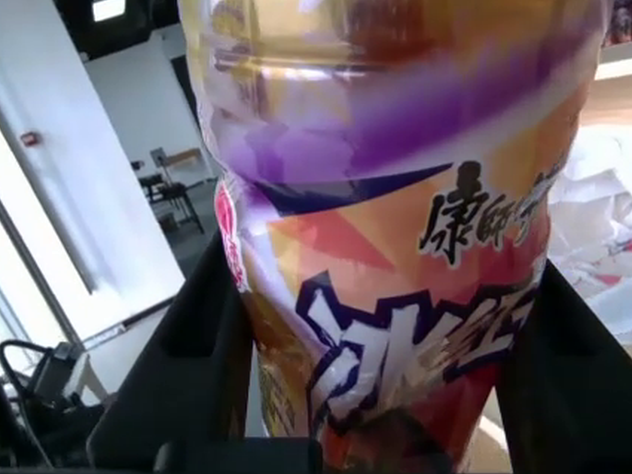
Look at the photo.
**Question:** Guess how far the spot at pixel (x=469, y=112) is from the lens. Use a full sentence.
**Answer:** Looking through the camera, the spot at pixel (x=469, y=112) is about 59 millimeters away.

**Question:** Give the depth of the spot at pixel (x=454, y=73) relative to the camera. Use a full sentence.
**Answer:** From the viewpoint of this photo, the spot at pixel (x=454, y=73) is 57 millimeters away.

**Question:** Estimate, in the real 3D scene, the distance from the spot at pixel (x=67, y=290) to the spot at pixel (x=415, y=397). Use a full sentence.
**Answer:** The direct distance between the spot at pixel (x=67, y=290) and the spot at pixel (x=415, y=397) works out to 3808 millimeters.

